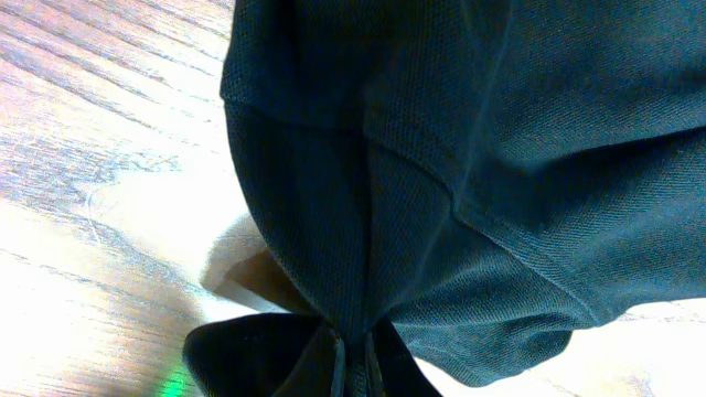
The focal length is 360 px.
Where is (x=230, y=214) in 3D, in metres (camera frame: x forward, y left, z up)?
(0.139, 0.049, -0.006)

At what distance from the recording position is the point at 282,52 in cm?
11.2

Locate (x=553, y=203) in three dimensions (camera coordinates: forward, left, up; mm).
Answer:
(137, -76, -2)

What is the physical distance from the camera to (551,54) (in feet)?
0.381

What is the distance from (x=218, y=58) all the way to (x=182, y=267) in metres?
0.087

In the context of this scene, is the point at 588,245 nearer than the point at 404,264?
No

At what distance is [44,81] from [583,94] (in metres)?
0.178

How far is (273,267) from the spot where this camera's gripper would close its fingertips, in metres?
0.066

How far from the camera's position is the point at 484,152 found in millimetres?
130

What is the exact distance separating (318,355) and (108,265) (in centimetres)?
12.6

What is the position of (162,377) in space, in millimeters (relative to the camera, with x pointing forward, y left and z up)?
(181, 99, -91)

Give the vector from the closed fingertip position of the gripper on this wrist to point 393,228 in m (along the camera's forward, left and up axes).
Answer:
(0.020, -0.013, 0.024)

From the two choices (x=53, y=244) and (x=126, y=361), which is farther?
(x=126, y=361)

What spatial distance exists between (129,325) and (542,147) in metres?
0.192

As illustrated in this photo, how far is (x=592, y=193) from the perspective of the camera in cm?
13.5

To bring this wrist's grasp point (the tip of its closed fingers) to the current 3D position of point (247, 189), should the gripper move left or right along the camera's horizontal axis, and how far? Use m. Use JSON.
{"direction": "left", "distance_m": 0.035}

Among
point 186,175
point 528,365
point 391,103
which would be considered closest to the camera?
point 391,103

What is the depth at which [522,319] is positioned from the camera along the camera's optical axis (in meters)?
0.161

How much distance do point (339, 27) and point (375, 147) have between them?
1.52 inches

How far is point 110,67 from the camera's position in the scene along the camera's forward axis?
0.372 ft

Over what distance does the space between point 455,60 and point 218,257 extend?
11.7 cm

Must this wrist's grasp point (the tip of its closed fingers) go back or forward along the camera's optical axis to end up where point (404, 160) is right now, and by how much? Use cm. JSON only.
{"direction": "forward", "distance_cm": 2.1}

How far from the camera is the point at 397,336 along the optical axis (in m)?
0.077

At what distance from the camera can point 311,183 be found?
0.390 ft

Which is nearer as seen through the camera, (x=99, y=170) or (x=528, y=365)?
(x=99, y=170)

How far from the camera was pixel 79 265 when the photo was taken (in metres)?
0.148

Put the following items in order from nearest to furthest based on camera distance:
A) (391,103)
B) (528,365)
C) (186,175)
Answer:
(391,103) < (186,175) < (528,365)
